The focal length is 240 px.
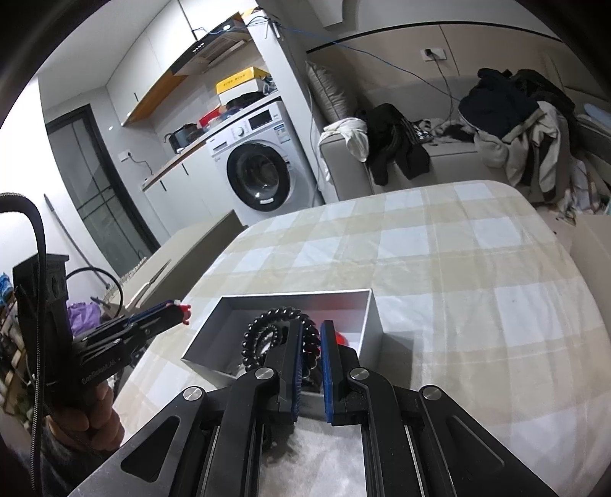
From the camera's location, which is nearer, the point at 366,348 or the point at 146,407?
the point at 366,348

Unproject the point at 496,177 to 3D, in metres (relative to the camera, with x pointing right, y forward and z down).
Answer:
(0.843, 0.778, -0.402)

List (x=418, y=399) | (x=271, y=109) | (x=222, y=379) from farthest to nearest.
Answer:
(x=271, y=109)
(x=222, y=379)
(x=418, y=399)

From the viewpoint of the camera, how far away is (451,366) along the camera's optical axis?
0.552 ft

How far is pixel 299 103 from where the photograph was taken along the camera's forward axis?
1086 millimetres

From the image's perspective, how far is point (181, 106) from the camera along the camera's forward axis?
66.79 inches

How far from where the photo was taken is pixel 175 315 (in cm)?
17.9

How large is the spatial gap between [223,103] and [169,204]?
1.16 m

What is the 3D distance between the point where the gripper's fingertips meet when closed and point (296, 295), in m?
0.10

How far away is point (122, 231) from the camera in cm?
176.4

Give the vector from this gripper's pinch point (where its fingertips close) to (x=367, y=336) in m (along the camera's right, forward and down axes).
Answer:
(0.041, 0.041, 0.018)

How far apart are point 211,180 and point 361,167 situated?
47.35 inches

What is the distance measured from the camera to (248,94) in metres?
1.16

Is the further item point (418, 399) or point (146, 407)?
point (146, 407)

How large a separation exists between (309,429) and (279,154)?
130.0cm

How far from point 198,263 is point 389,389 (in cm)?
60.9

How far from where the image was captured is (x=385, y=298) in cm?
26.6

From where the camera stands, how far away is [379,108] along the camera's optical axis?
107.8 cm

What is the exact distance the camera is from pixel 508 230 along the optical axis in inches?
10.01

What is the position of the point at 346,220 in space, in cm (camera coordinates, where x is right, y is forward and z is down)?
(6.7, 45.7, -8.8)

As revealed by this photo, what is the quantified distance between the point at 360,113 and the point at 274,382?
1520mm

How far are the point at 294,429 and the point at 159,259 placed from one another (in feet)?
2.30

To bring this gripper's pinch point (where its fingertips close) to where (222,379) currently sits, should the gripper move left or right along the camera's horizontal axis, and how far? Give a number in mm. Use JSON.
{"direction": "left", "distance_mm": 87}

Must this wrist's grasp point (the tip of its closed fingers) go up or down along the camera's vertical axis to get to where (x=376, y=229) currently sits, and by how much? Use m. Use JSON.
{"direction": "up", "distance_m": 0.097}

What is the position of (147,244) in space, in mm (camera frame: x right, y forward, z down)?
(-1729, 2023, -215)

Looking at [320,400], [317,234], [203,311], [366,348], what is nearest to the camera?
[320,400]

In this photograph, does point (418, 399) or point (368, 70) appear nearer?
point (418, 399)
